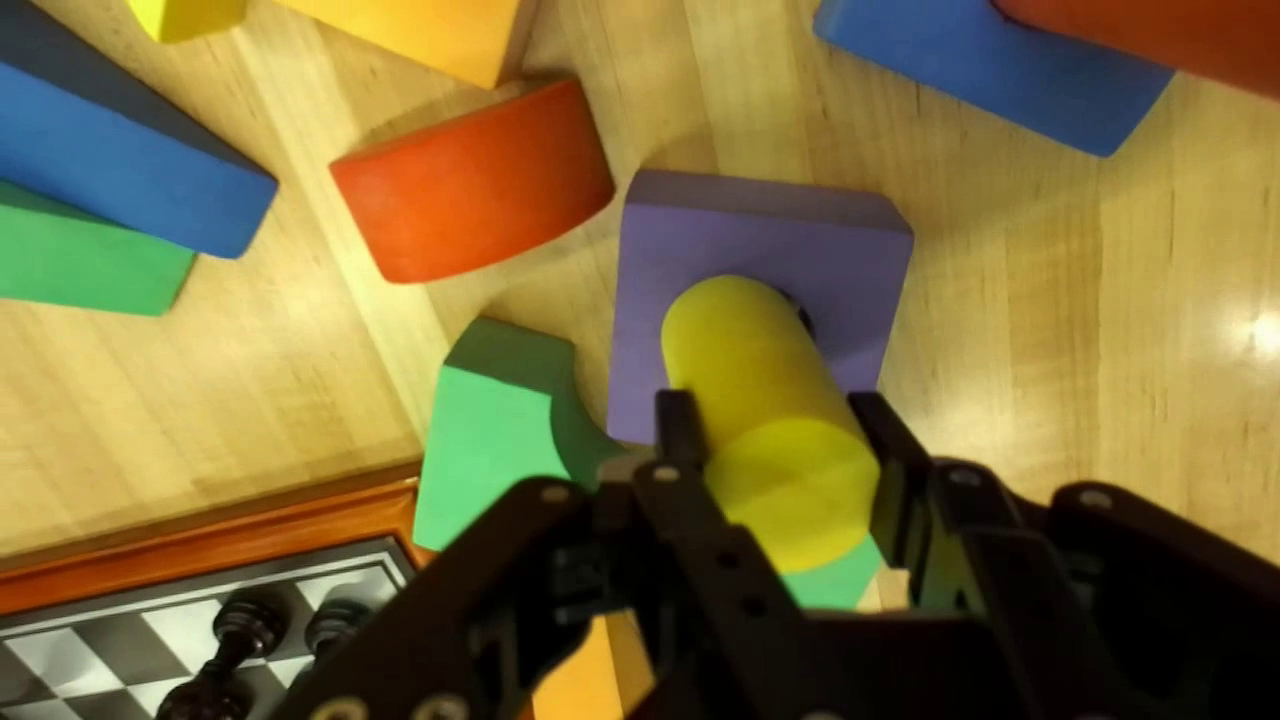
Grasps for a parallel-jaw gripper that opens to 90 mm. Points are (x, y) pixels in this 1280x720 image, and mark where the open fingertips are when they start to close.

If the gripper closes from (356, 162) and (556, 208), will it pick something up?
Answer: No

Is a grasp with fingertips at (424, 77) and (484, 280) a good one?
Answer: Yes

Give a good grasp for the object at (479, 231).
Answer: [[441, 78], [521, 267]]

